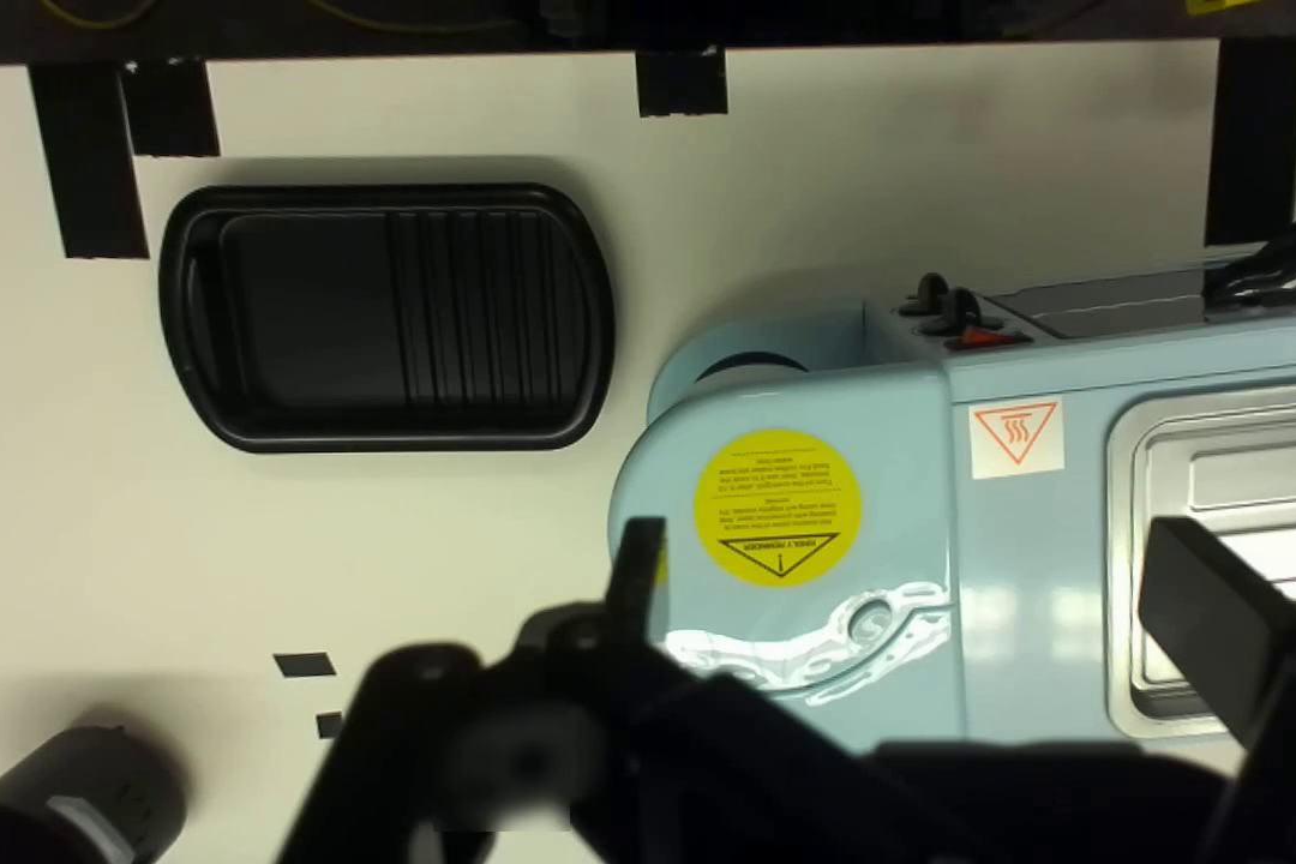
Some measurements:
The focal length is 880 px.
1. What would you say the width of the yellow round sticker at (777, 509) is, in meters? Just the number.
0.065
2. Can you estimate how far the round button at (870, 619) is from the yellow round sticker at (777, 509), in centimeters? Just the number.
6.0
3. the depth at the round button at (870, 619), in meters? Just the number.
0.354
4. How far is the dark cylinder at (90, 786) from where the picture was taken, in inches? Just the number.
22.3
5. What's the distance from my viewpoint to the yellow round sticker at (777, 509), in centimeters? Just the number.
34.3
